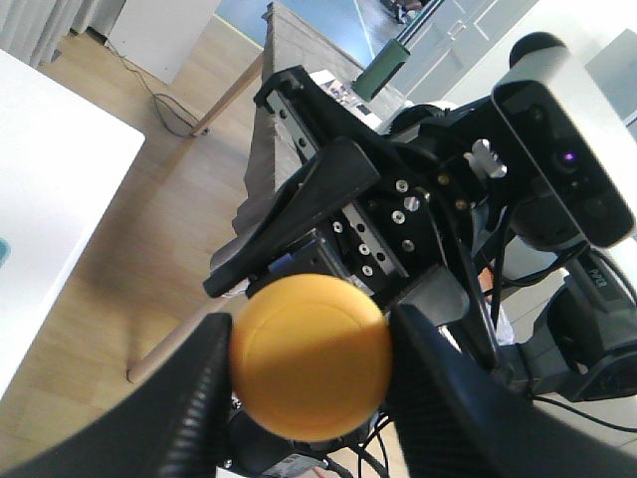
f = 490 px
Operator: Depth to point x=65, y=442, please. (in inches)
Robot: 2.6
Operator: between point x=493, y=226 and point x=526, y=123 which is further from camera
Robot: point x=493, y=226
Operator: What distance separates point x=254, y=369 from the camera, in inches?
Robot: 4.0
Operator: Please estimate how far point x=526, y=123 lies from point x=51, y=301. (in inches)
Robot: 22.5
Operator: What's the camera depth reading for point x=330, y=232, in inches?
Robot: 8.5
Operator: Camera distance of point x=51, y=301, in inches?
Robot: 22.8
Operator: Say the depth of point x=115, y=48. (in inches)
Robot: 94.7
